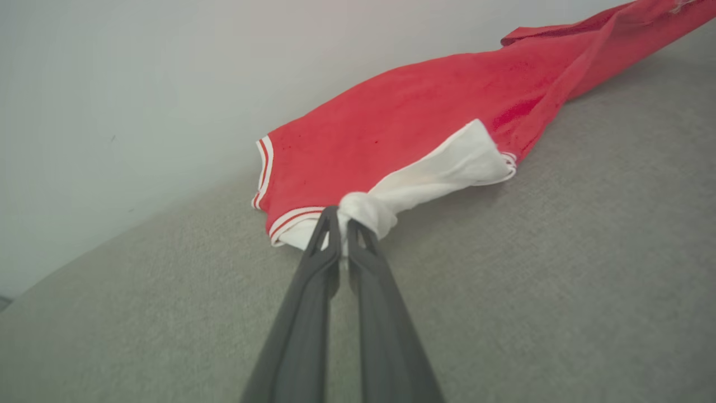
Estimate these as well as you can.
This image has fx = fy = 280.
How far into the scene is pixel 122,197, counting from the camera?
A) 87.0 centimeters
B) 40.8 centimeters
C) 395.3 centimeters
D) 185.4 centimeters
B)
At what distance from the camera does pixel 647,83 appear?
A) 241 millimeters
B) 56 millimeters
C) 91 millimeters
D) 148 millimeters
A)
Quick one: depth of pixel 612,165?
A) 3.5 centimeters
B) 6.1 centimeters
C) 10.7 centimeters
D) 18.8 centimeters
D)
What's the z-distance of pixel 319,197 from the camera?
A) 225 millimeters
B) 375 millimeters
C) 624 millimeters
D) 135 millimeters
A)
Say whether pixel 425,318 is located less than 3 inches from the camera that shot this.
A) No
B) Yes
A)
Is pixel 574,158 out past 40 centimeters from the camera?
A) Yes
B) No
B)
